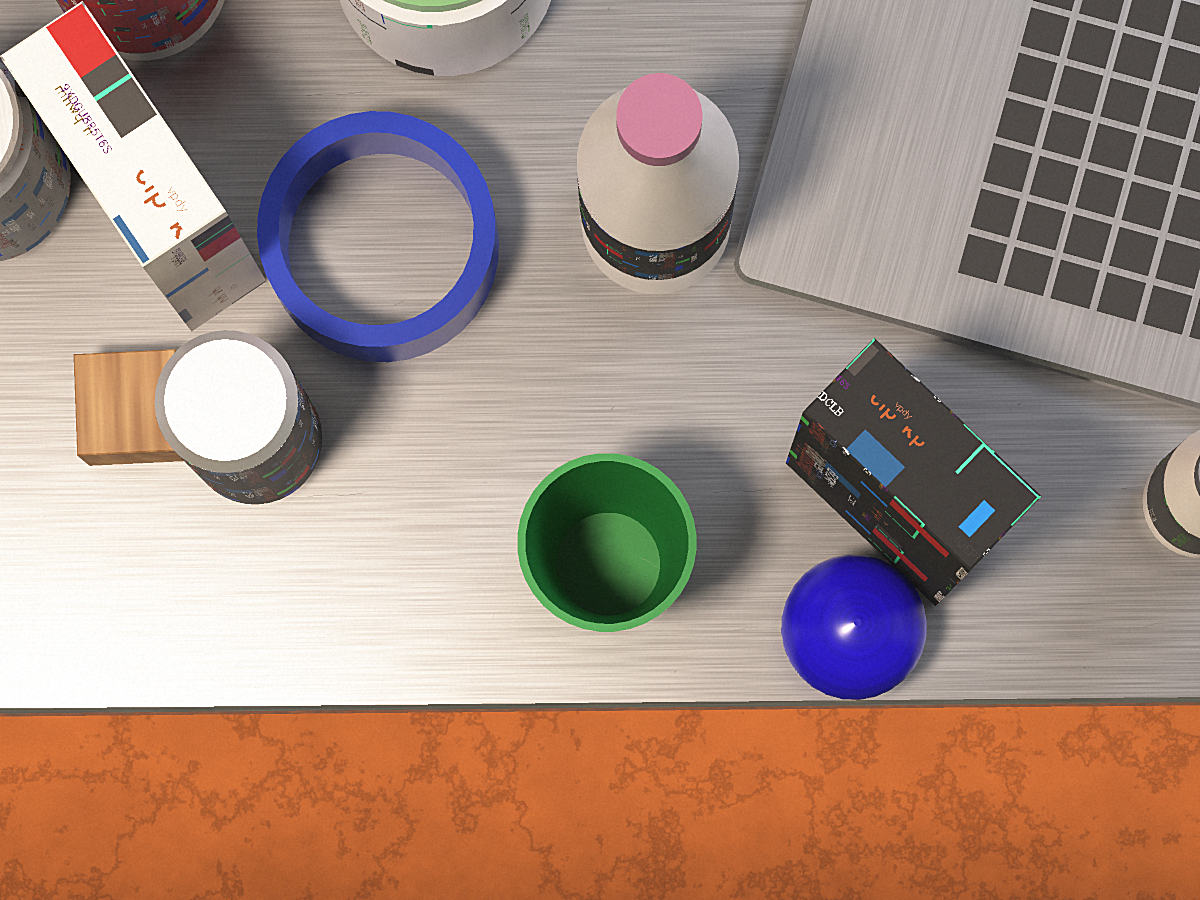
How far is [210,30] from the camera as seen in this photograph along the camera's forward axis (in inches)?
69.38

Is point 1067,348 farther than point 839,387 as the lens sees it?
Yes

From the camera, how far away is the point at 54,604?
1.738 metres

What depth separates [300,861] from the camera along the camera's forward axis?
8.435 ft

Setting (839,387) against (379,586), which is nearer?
(839,387)

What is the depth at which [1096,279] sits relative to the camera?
5.695ft

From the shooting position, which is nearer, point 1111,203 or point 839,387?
point 839,387

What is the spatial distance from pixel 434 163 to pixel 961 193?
8.27 inches

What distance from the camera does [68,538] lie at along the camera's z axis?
1.741 meters

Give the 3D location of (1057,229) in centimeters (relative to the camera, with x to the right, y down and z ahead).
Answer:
(18.2, -8.8, 173.8)

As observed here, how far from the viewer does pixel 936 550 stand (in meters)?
1.585

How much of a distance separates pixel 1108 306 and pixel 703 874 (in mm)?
899

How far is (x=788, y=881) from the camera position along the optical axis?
256.8 centimetres

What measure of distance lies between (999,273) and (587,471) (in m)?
0.201

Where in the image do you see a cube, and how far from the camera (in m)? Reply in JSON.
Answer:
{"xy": [119, 408], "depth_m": 1.706}

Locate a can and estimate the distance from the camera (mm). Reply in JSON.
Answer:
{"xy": [238, 417], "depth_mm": 1611}

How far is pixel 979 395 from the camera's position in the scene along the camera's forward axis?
5.723 ft

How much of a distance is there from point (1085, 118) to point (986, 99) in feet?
0.132

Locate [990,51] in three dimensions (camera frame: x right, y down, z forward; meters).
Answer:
(0.156, -0.159, 1.747)
